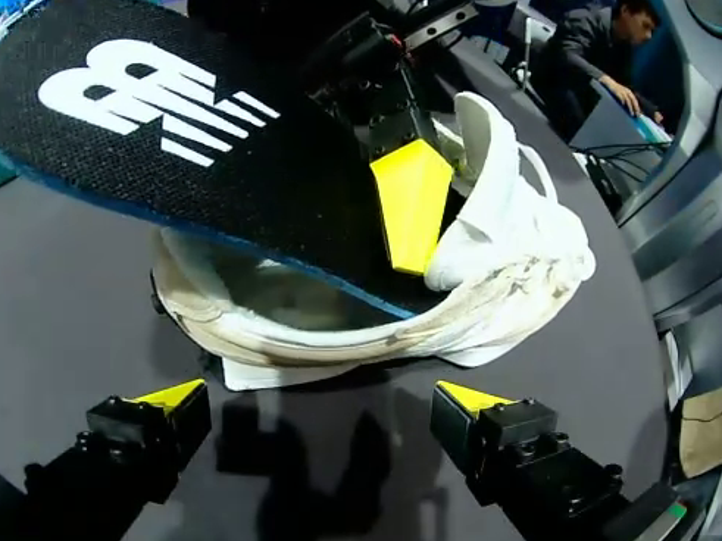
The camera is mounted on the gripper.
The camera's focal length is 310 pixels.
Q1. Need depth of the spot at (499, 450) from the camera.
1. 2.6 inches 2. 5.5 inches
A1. 1

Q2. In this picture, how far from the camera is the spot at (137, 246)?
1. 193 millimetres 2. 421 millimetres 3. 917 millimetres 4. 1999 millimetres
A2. 1

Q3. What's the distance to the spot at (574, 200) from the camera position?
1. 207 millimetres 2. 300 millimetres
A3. 2

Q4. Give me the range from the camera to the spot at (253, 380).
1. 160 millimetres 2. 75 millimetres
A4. 1

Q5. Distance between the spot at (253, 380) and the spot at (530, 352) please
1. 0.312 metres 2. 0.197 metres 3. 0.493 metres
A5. 2

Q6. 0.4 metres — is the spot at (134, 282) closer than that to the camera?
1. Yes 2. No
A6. 1

